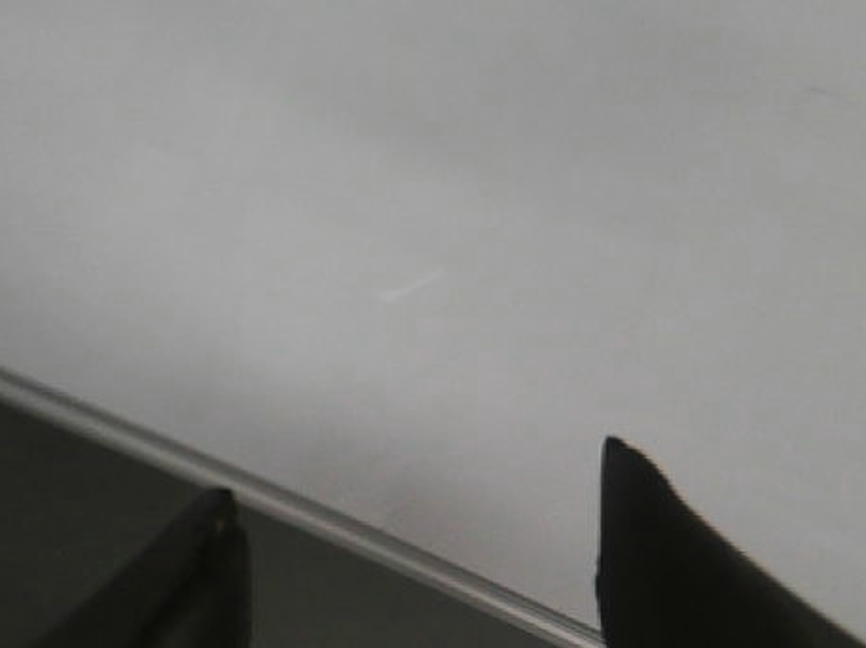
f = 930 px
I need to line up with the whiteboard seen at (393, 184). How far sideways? 0.4 in to the left.
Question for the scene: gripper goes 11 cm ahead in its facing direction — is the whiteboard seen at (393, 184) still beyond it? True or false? True.
